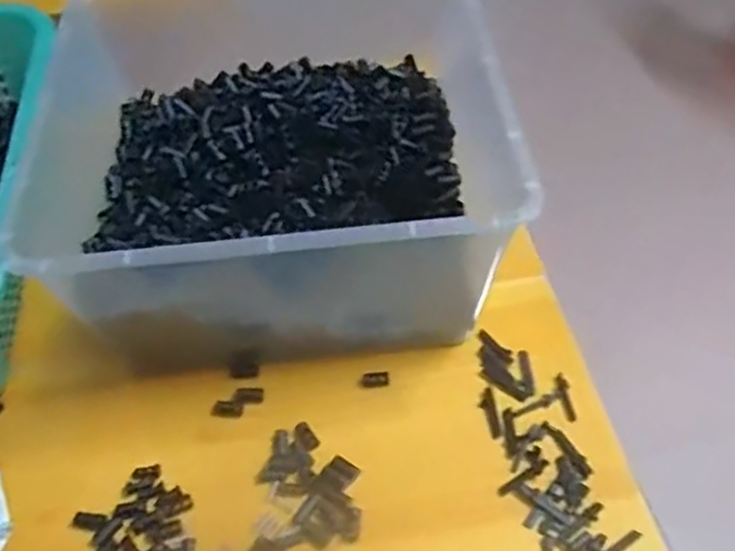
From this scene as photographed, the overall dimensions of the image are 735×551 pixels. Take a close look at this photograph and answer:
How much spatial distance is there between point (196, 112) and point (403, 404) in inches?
11.36

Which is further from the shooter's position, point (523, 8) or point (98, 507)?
point (523, 8)

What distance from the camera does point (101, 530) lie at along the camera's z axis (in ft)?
1.465

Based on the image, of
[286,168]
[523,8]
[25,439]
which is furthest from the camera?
[523,8]

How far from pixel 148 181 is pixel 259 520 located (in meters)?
0.267

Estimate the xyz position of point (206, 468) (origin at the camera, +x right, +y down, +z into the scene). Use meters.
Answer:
(-0.101, 0.121, 0.472)

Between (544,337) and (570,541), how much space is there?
0.481ft

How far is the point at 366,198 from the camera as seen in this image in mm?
572

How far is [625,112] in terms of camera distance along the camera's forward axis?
5.139ft

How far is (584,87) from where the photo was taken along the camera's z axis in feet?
5.327

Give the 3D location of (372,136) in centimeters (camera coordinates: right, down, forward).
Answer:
(0.4, -10.4, 58.3)

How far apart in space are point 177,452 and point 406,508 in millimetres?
150

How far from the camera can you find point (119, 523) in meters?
0.447

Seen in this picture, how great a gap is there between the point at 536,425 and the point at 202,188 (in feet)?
0.970

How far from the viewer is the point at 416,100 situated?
0.606m

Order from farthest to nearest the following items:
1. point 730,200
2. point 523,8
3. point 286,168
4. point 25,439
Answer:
point 523,8 → point 730,200 → point 286,168 → point 25,439

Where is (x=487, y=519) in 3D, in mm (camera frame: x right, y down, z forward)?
(71, 145, 446)

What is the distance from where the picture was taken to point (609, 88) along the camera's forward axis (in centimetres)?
159.2

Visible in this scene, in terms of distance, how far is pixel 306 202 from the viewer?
1.887ft

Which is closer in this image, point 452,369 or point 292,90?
point 452,369

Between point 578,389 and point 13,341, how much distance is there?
38.7 cm

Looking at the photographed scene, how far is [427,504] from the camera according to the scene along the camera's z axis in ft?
1.485
